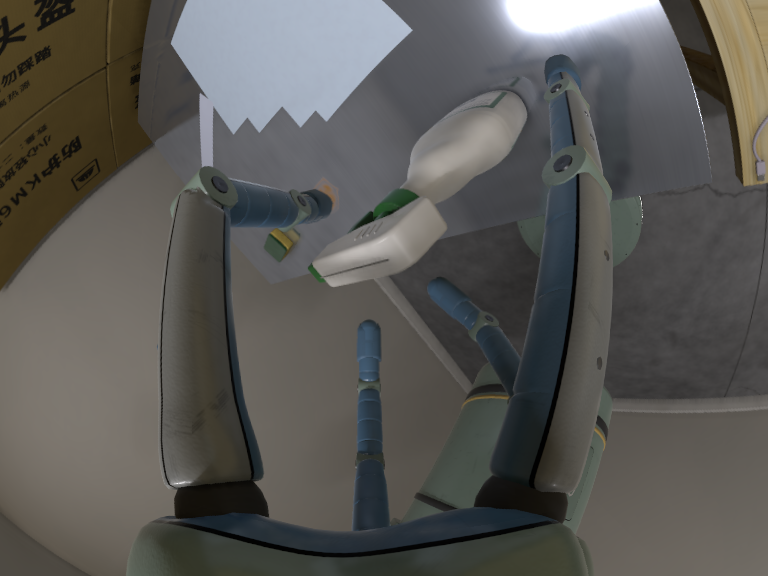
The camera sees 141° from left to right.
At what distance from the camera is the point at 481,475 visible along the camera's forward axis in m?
0.362

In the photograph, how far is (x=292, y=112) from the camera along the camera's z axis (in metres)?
0.452

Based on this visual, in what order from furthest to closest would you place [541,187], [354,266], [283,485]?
[283,485]
[541,187]
[354,266]

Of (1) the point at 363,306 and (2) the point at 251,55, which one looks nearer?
(2) the point at 251,55

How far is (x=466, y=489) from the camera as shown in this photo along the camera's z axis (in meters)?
0.357

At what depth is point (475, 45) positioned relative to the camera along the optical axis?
25.3cm

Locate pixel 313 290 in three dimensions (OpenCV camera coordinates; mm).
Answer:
(-399, 14, 1731)

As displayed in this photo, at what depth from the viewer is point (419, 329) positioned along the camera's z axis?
88.41 inches

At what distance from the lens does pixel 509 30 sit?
0.222m

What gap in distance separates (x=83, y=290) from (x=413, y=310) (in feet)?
6.640

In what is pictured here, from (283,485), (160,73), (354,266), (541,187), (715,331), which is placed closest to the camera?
(354,266)

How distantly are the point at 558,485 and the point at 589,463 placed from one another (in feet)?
1.573

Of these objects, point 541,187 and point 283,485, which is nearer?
point 541,187

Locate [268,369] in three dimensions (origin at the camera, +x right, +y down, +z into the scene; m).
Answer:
(-0.602, 0.425, 1.510)

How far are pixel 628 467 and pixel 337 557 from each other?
89.41 inches

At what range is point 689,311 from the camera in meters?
0.965

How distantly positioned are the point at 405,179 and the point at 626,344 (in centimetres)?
165.7

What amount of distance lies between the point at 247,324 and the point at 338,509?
1331 millimetres

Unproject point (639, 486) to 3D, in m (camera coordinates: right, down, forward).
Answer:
(1.542, 1.198, 1.149)

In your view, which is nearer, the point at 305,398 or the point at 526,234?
the point at 526,234

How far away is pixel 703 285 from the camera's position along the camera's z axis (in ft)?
2.778

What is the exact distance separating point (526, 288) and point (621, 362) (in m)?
0.812

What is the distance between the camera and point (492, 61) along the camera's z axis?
10.18 inches
